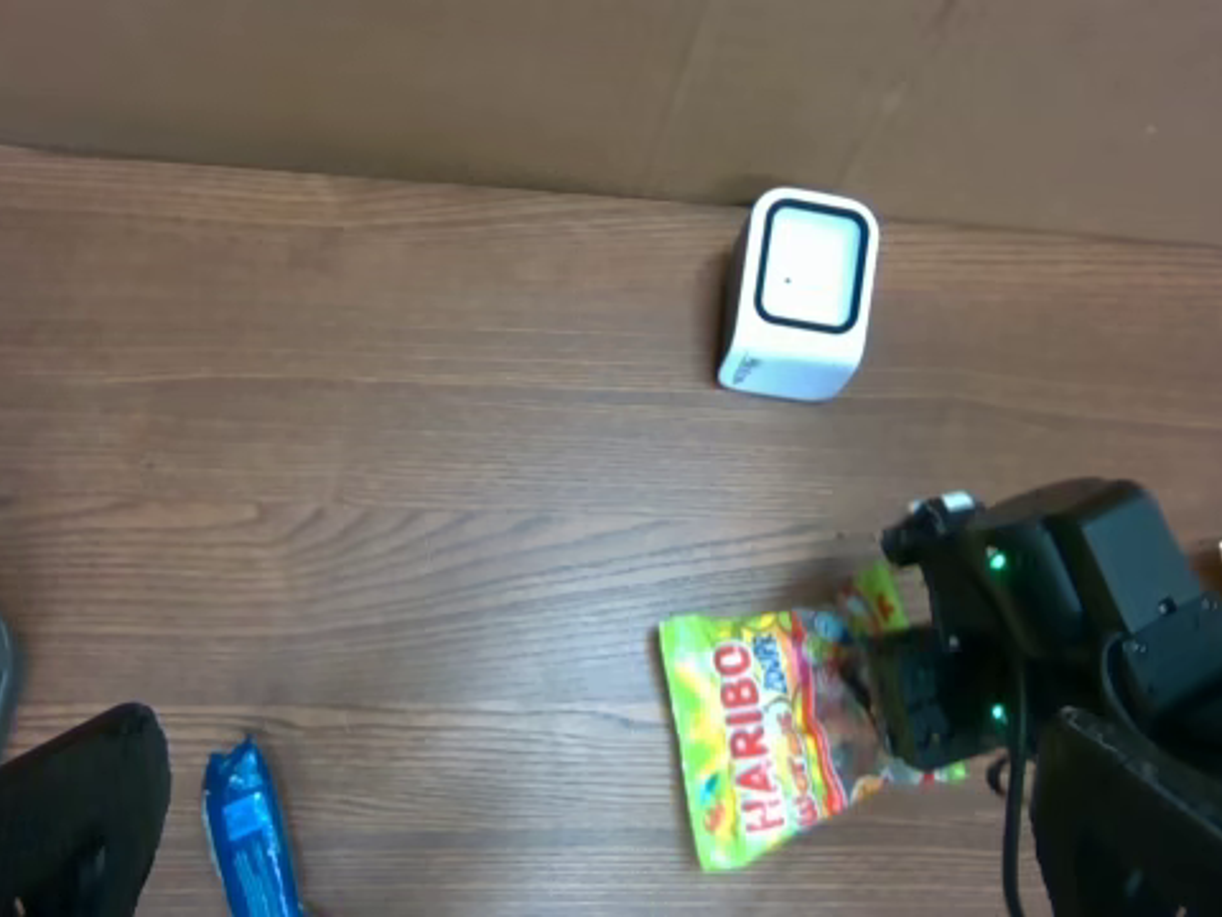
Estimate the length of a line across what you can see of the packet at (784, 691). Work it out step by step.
True size ~ 12.9 cm
Opposite edges: (755, 614), (832, 817)
Size in pixels = sqrt((832 - 755)**2 + (817 - 614)**2) = 217 px
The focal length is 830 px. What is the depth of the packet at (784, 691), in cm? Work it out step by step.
Distance = focal length * true size / size in pixels = 830 * 12.9 / 217 = 49.3 cm
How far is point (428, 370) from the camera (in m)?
0.571
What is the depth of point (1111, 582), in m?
0.305
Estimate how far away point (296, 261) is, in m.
0.583
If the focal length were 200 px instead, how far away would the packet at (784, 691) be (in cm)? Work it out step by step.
Distance = focal length * true size / size in pixels = 200 * 12.9 / 217 = 11.9 cm
